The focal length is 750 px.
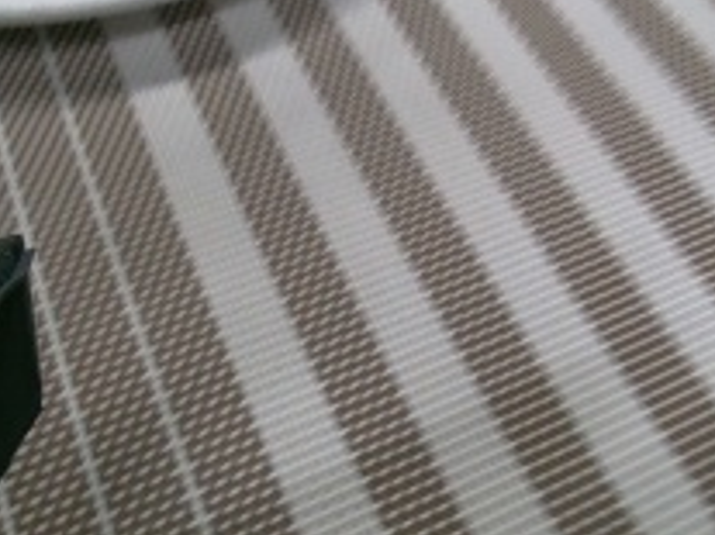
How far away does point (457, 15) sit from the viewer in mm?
157

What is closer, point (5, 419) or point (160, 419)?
point (5, 419)

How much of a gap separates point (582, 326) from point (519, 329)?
11 mm

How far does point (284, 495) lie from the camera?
111 millimetres

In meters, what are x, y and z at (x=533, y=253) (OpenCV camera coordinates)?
(0.030, -0.003, 0.132)

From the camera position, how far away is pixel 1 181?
131 mm

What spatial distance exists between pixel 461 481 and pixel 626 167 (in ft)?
0.222

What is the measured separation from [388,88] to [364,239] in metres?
0.035

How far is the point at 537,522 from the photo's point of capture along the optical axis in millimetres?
112

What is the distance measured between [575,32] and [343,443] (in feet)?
0.326

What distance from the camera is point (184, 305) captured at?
0.123 meters

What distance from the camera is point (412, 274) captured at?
0.422 ft

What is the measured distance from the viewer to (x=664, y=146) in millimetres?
145

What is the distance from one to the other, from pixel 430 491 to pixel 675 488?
37 mm

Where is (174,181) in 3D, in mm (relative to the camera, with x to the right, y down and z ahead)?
(-33, -16, 134)

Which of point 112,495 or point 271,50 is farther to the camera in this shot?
point 271,50

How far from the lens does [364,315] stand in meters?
0.125

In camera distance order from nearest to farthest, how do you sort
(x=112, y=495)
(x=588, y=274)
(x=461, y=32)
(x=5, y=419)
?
1. (x=5, y=419)
2. (x=112, y=495)
3. (x=588, y=274)
4. (x=461, y=32)

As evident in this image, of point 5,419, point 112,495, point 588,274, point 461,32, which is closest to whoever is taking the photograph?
point 5,419

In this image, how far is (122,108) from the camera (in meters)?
0.140

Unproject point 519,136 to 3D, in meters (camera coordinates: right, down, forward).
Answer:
(0.031, -0.025, 0.144)

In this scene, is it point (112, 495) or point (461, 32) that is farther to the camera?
point (461, 32)

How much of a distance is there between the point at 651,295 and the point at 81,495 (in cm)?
9.7
